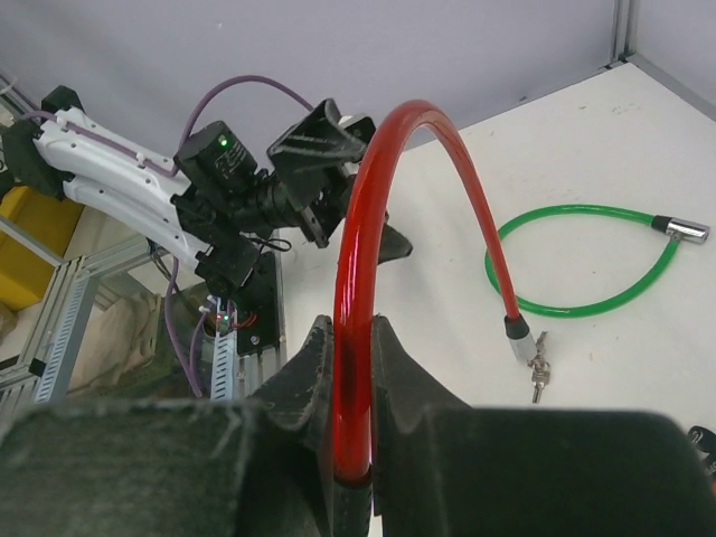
the surface at (45, 355) distance from viewpoint: 84.2 cm
the surface at (316, 43)/the surface at (517, 397) farther from lens: The surface at (316, 43)
estimated depth of the surface at (697, 252): 52.3 cm
3D distance between the surface at (316, 43) and the surface at (29, 318): 238.9 cm
the surface at (458, 86) camera distance: 83.9 cm
further back: the surface at (29, 318) or the surface at (684, 350): The surface at (29, 318)
